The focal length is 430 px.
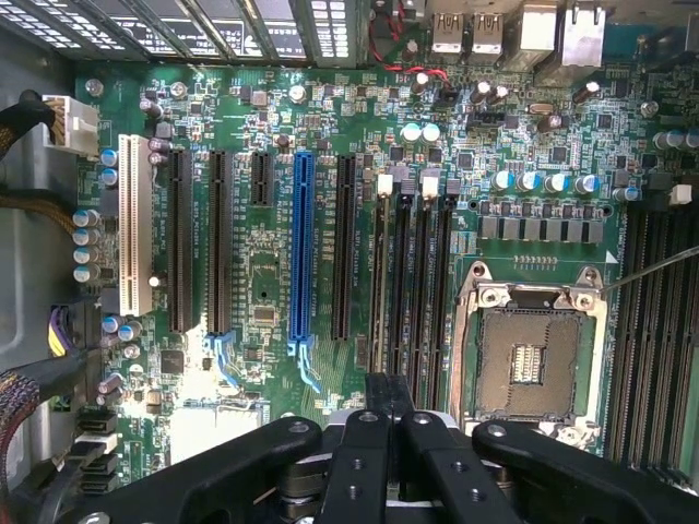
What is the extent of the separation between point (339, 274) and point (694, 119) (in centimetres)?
18.6

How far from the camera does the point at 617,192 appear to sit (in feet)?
0.680

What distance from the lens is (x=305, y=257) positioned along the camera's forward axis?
205mm

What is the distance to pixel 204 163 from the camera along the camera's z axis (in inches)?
8.24

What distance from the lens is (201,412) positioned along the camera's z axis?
21.6cm

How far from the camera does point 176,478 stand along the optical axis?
82mm

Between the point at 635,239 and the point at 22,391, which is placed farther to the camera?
the point at 635,239

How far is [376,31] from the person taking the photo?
0.644ft

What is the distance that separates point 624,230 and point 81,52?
272mm

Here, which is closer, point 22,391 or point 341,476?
point 341,476

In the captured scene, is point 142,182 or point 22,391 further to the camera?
point 142,182

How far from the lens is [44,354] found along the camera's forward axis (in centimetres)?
20.2

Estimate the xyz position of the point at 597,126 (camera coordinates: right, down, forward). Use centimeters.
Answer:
(12.0, -6.8, 20.5)

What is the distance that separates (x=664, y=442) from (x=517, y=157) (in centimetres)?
16.6

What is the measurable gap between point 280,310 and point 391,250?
6.3cm

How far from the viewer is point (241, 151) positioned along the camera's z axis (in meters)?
0.208

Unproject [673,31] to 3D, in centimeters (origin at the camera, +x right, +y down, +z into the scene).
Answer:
(14.4, -10.5, 19.0)

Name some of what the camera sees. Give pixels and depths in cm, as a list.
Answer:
- open processor socket (530, 354): 21.6 cm
- green motherboard (263, 284): 21.5 cm
